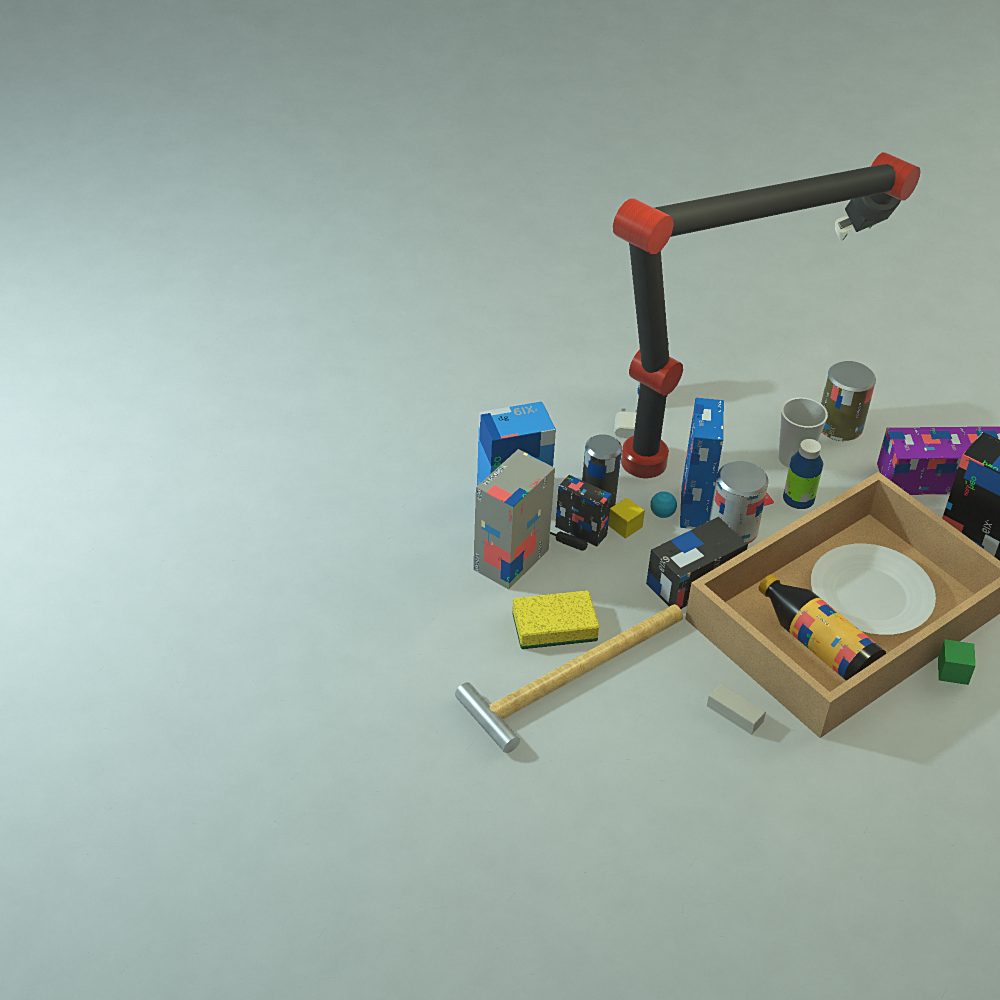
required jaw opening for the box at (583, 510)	8 centimeters
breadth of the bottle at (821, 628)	6 centimeters
